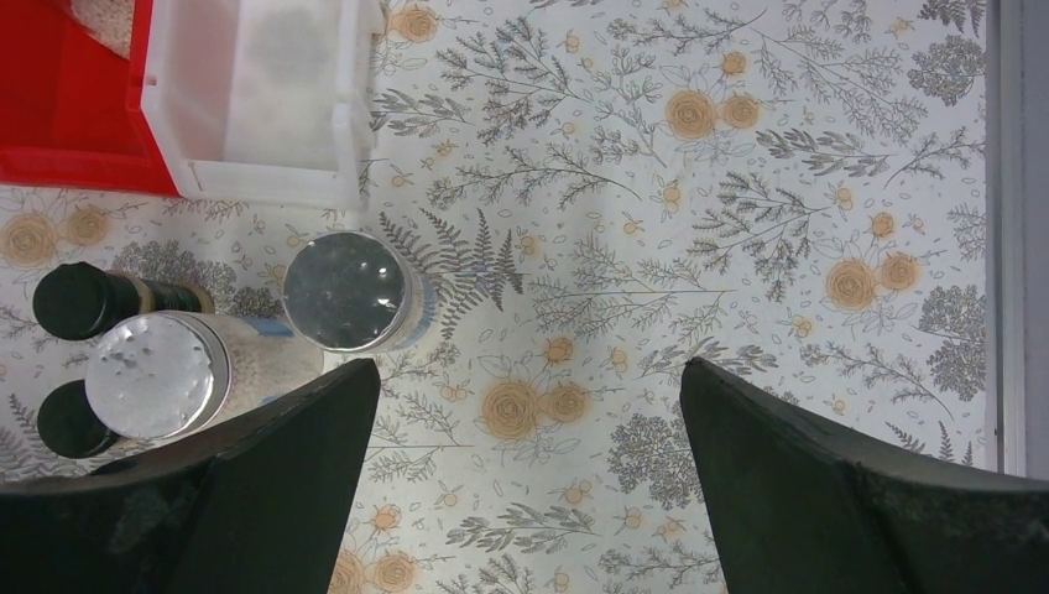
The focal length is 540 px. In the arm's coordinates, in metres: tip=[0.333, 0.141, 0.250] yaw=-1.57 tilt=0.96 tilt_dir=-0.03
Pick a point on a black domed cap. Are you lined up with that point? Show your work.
Black domed cap: pixel (74, 433)
Spot straight below the gripper: (513, 356)
Offset right in the picture: about -0.229 m
Offset up in the picture: about -0.038 m
Picture right, in the arm's axes = (cos(yaw), sin(yaw)) = (cos(-1.57), sin(-1.57)) = (0.001, -1.000)
Picture up, in the arm's axes = (-sin(yaw), cos(yaw)) = (1.000, 0.001)
Move = offset right * picture right + offset up * picture up = -0.229 * (0.001, -1.000) + (-0.038) * (1.000, 0.001) = (-0.038, 0.229) m
New position = tip + move = (0.333, 0.141) + (-0.038, 0.229) = (0.295, 0.370) m
Distance to move = sqrt((-0.038)^2 + 0.229^2) = 0.232 m
Lined up (within 0.02 m)? 0.232 >= 0.02, so no
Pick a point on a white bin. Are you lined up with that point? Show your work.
White bin: pixel (256, 62)
Spot straight below the gripper: (513, 356)
Offset right in the picture: about -0.192 m
Offset up in the picture: about 0.219 m
Picture right, in the arm's axes = (cos(yaw), sin(yaw)) = (cos(-1.57), sin(-1.57)) = (0.001, -1.000)
Picture up, in the arm's axes = (-sin(yaw), cos(yaw)) = (1.000, 0.001)
Move = offset right * picture right + offset up * picture up = -0.192 * (0.001, -1.000) + 0.219 * (1.000, 0.001) = (0.219, 0.192) m
New position = tip + move = (0.333, 0.141) + (0.219, 0.192) = (0.552, 0.333) m
Distance to move = sqrt(0.219^2 + 0.192^2) = 0.291 m
Lined up (within 0.02 m)? 0.291 >= 0.02, so no
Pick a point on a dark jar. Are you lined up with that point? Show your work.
Dark jar: pixel (89, 297)
Spot straight below the gripper: (513, 356)
Offset right in the picture: about -0.224 m
Offset up in the picture: about 0.033 m
Picture right, in the arm's axes = (cos(yaw), sin(yaw)) = (cos(-1.57), sin(-1.57)) = (0.001, -1.000)
Picture up, in the arm's axes = (-sin(yaw), cos(yaw)) = (1.000, 0.001)
Move = offset right * picture right + offset up * picture up = -0.224 * (0.001, -1.000) + 0.033 * (1.000, 0.001) = (0.033, 0.224) m
New position = tip + move = (0.333, 0.141) + (0.033, 0.224) = (0.366, 0.365) m
Distance to move = sqrt(0.033^2 + 0.224^2) = 0.226 m
Lined up (within 0.02 m)? 0.226 >= 0.02, so no
